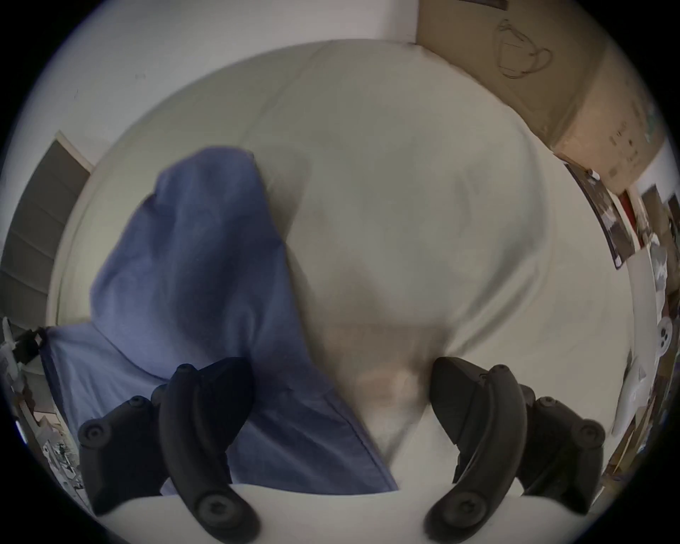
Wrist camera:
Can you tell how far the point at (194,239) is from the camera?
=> 11.4 cm
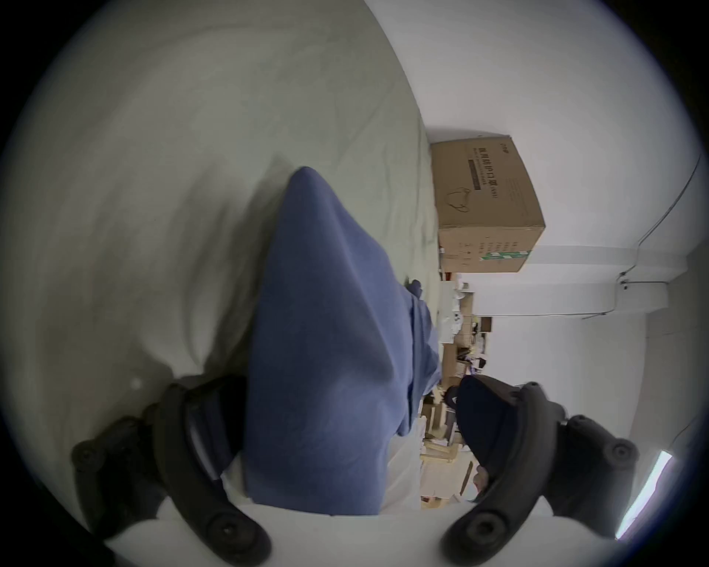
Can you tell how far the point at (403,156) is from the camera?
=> 31.7 cm
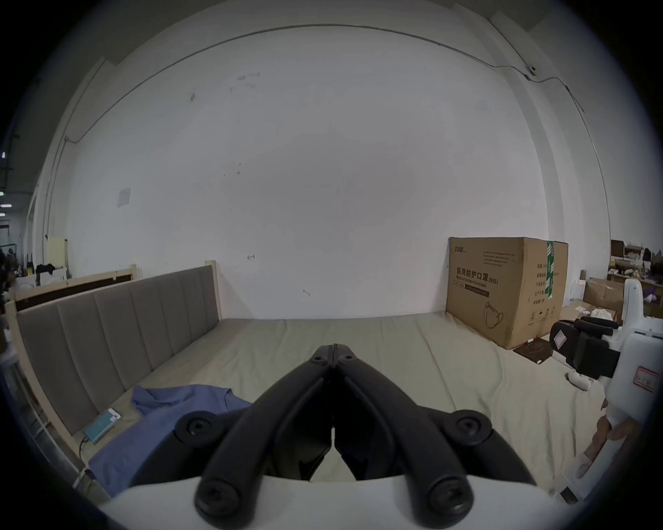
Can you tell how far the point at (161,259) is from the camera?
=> 110.5 cm
